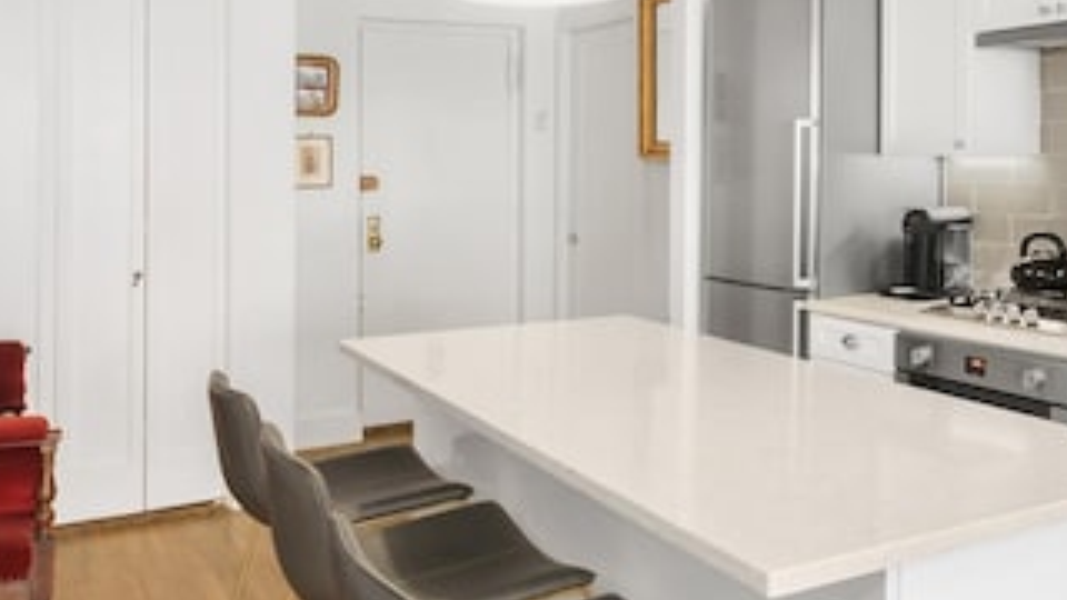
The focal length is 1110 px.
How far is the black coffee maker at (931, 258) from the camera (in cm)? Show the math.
Endpoints: (936, 207), (936, 298)
Real size ≈ 29.8 cm
Size in pixels = 298 − 207 = 91 px
Depth = focal length × real size ÷ size in pixels = 1110 × 29.8 ÷ 91 = 363.5 cm
